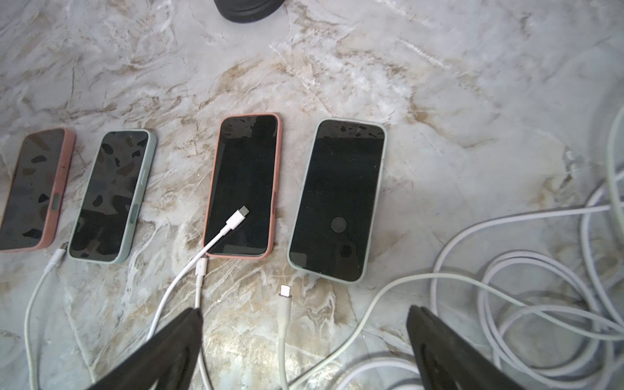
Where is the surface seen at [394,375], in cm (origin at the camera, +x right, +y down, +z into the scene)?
(7.1, 13.9, 17.9)

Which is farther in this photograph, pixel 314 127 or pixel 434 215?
pixel 314 127

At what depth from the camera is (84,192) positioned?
0.275 m

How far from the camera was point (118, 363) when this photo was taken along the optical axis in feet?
0.711

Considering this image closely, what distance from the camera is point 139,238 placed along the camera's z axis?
247 mm

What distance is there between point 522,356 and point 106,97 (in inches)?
20.88

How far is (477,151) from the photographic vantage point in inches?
8.37

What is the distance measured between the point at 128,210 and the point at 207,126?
0.410ft

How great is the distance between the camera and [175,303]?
8.75 inches

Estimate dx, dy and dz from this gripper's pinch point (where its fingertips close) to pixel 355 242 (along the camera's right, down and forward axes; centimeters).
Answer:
(4.3, -0.9, 10.4)

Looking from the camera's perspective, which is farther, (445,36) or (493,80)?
(445,36)

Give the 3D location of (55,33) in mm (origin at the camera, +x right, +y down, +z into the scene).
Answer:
(-419, -247, 362)

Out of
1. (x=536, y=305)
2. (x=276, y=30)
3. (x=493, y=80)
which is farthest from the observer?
(x=276, y=30)

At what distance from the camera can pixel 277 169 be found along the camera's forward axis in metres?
0.230

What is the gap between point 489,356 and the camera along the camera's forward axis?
0.172 meters

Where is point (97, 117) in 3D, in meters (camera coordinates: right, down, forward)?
(-0.290, -0.098, 0.302)

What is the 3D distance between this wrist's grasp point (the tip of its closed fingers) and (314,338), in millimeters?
122

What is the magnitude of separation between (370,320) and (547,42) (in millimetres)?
322

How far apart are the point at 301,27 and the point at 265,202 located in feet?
0.731

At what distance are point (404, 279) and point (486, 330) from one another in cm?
6.7

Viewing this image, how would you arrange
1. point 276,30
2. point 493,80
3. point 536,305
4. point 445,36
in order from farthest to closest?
point 276,30
point 445,36
point 493,80
point 536,305

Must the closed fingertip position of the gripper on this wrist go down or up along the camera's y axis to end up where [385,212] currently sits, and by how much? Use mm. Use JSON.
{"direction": "up", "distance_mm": 34}

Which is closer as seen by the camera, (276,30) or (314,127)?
(314,127)

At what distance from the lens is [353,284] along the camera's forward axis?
20.1 cm

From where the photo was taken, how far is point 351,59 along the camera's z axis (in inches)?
10.27

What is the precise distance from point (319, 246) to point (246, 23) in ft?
0.980

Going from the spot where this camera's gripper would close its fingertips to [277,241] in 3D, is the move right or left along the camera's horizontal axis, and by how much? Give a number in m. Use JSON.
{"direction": "left", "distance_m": 0.031}
